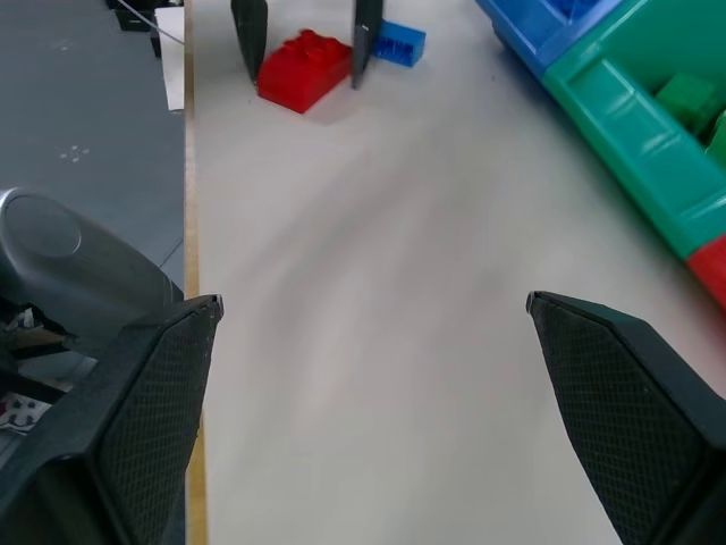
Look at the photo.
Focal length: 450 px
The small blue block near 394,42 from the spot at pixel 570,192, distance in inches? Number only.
5.5

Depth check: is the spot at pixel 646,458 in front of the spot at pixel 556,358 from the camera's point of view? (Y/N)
Y.

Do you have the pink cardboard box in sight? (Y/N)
N.

